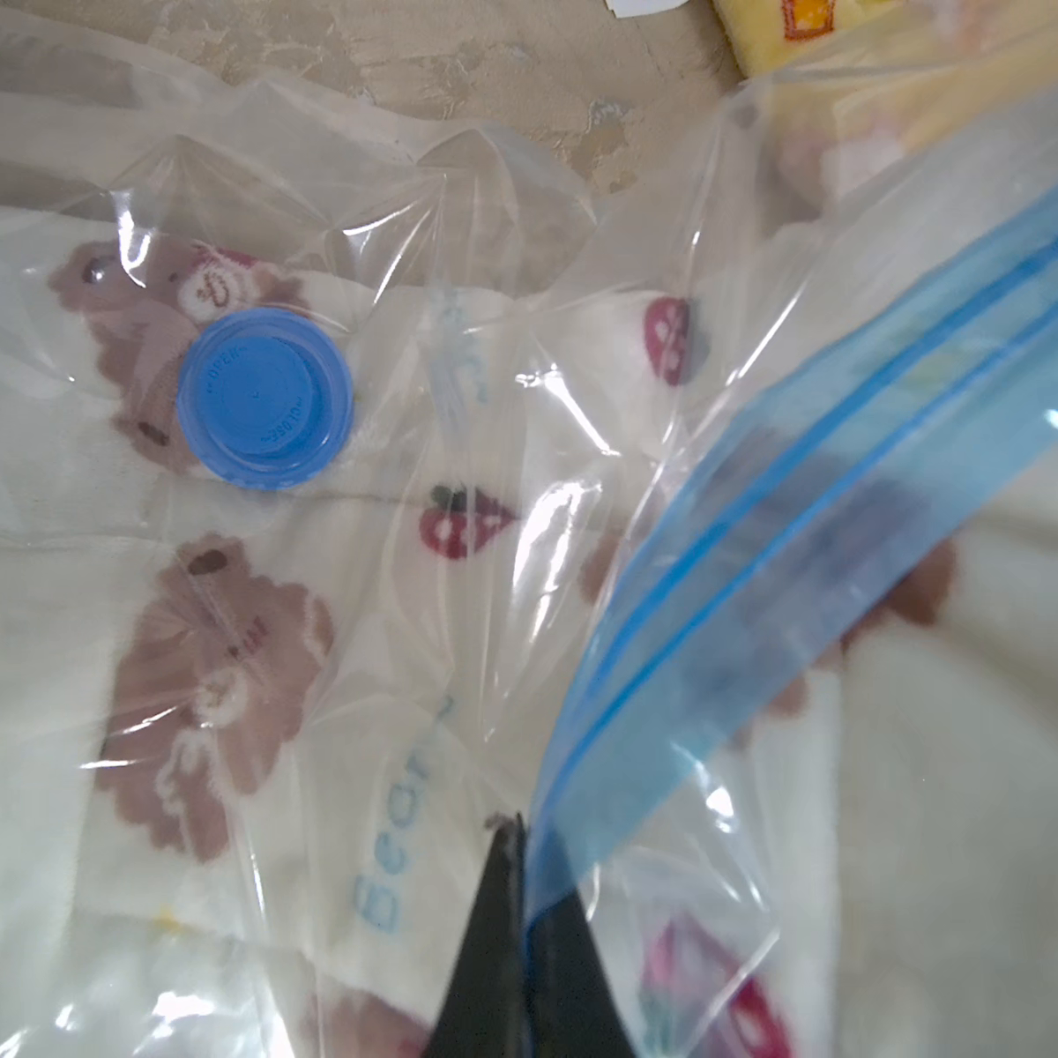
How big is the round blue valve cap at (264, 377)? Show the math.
Actual size ≈ 6.2 cm
Opposite edges: (264, 308), (264, 488)
Size in pixels = 488 − 308 = 180 px
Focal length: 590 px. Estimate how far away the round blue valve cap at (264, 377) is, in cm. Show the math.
Depth = focal length × actual size / size in pixels = 590 × 6.2 / 180 = 20.3 cm
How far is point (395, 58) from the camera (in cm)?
25.6
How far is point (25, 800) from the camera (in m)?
0.168
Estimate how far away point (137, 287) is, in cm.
20.9
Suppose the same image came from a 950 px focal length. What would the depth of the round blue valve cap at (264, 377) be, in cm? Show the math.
Depth = focal length × actual size / size in pixels = 950 × 6.2 / 180 = 32.7 cm
